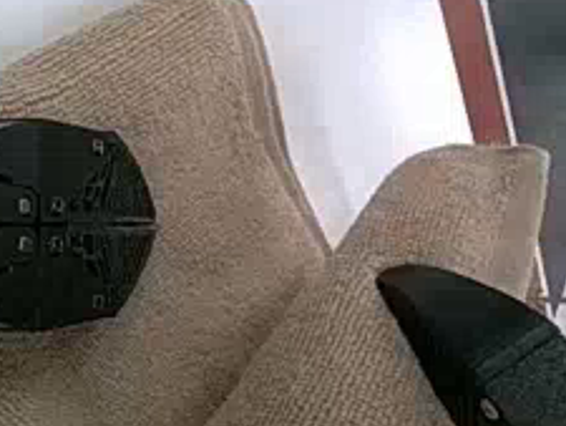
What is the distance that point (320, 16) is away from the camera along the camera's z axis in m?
0.318

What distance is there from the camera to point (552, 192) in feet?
12.115

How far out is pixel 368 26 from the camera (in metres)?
0.353

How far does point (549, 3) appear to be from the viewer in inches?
151.97

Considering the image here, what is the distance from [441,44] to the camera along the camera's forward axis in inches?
16.79

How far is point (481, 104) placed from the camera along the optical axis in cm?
270.8

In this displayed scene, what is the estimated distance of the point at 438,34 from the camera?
424 mm

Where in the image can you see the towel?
(217,152)

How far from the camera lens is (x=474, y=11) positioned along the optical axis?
267.5 centimetres

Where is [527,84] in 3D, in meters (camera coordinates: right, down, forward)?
(1.558, -0.820, 3.350)

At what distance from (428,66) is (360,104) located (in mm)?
102

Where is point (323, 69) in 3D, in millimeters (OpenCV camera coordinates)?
(24, -83, 318)
